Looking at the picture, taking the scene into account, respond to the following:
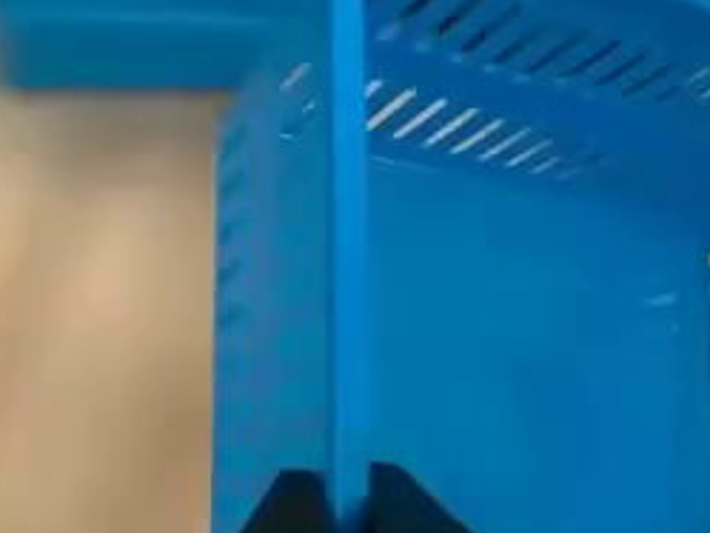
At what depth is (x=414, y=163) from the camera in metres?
0.20

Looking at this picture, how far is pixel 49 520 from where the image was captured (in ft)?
0.87

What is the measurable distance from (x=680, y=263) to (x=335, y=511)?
170 mm

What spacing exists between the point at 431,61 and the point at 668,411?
0.11 meters

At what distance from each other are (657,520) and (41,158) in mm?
230

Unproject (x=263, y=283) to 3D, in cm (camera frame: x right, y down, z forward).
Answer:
(-1.3, 0.3, 13.3)

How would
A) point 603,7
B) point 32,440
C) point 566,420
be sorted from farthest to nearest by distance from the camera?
point 32,440 → point 566,420 → point 603,7

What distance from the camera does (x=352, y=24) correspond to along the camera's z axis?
116mm

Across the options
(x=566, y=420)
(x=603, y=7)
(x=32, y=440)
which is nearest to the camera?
(x=603, y=7)

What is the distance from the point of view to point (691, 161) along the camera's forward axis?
218 mm

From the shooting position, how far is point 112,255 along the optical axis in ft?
1.04

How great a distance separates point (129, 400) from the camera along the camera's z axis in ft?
0.97

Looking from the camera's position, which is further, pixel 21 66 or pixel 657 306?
pixel 21 66

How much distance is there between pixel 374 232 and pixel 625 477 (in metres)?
0.08

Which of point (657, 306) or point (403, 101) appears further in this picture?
point (657, 306)

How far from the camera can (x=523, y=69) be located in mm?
178

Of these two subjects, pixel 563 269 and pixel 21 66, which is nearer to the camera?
pixel 563 269

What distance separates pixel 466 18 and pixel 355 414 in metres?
0.09

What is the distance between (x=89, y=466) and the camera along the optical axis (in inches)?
10.98

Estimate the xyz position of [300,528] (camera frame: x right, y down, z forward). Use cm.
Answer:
(-0.5, 2.5, 8.6)

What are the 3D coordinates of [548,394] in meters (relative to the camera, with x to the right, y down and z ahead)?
(0.041, 0.028, 0.208)

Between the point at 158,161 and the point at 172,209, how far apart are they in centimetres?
2.1

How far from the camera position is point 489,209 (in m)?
0.21
